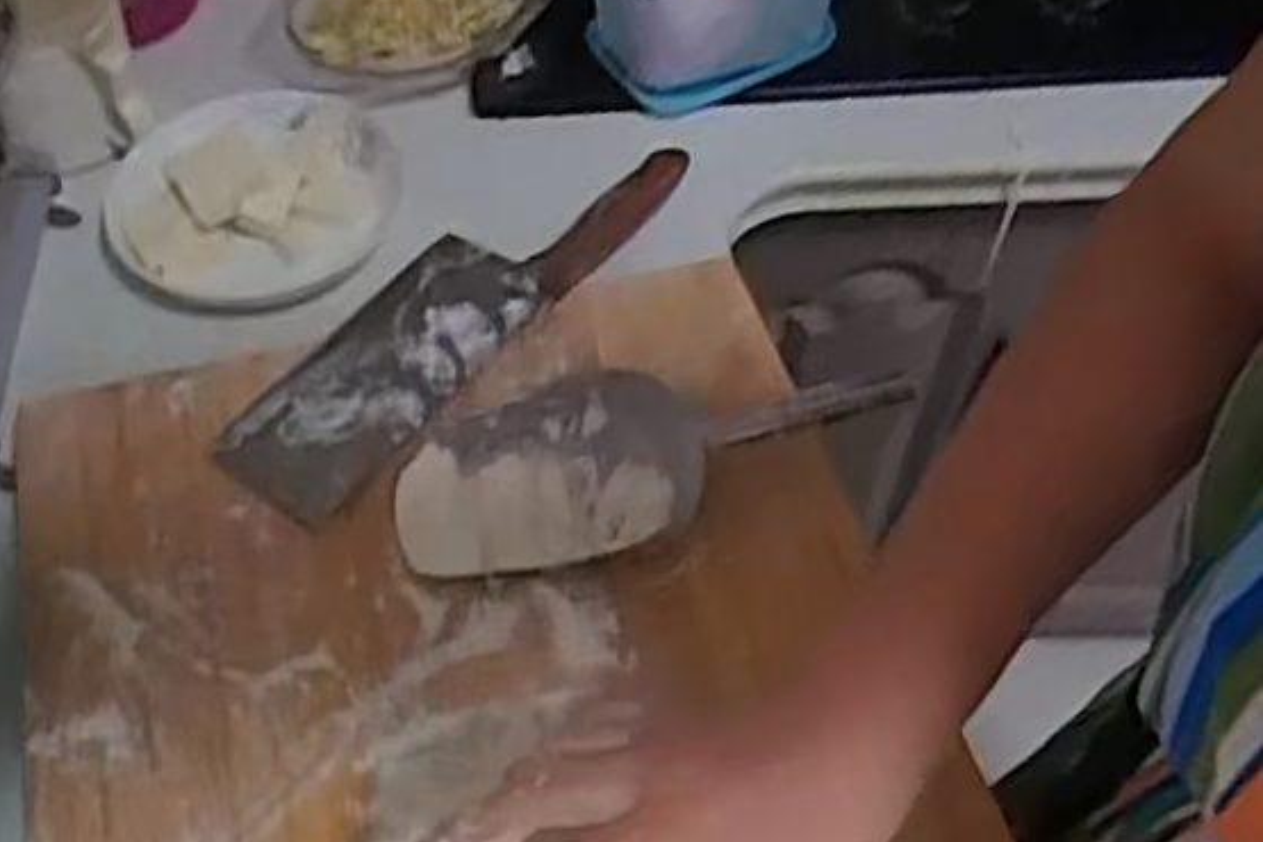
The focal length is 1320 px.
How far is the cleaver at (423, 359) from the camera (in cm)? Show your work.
Endpoints: (276, 507), (660, 149)
Actual size: about 29.2 cm
Size in pixels = sqrt((660 - 276)^2 + (507 - 149)^2) = 525 px
Depth = focal length * actual size / size in pixels = 1320 * 29.2 / 525 = 73.4 cm
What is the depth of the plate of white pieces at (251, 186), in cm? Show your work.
Endpoints: (102, 199), (397, 199)
Actual size: about 18.1 cm
Size in pixels = 397 - 102 = 295 px
Depth = focal length * actual size / size in pixels = 1320 * 18.1 / 295 = 81.0 cm
